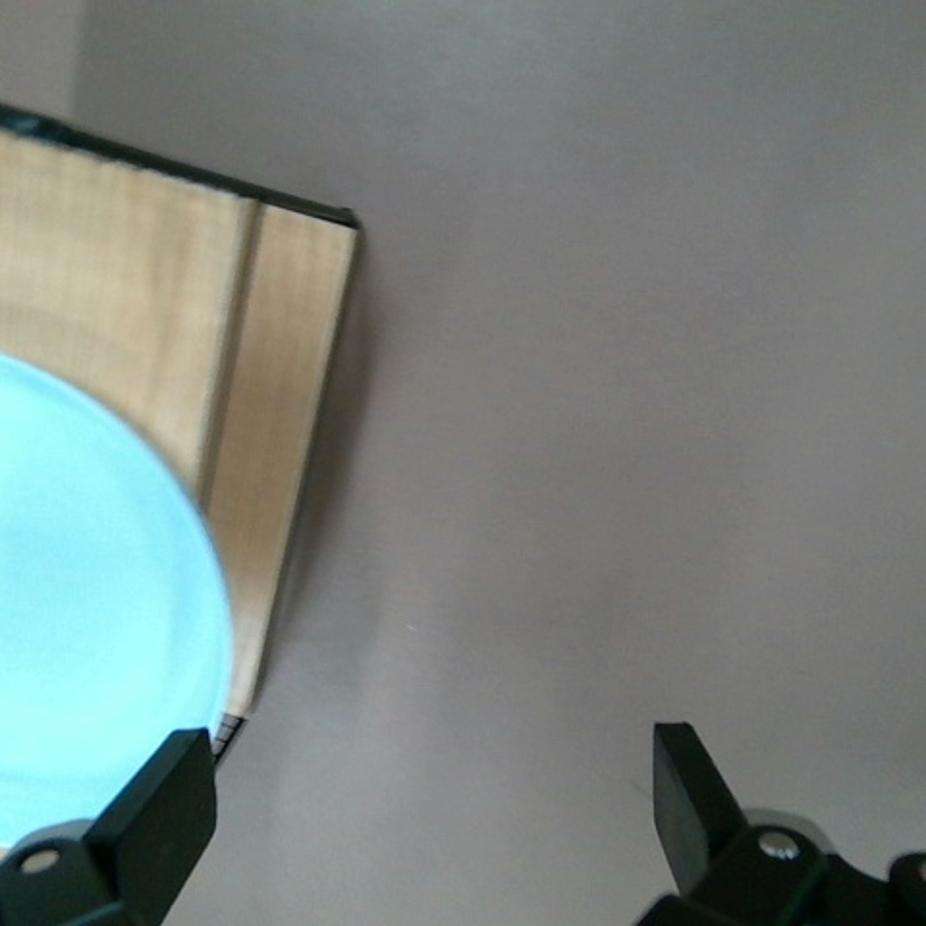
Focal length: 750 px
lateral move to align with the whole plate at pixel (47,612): 14.4 centimetres left.
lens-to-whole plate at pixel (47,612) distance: 26.5 centimetres.
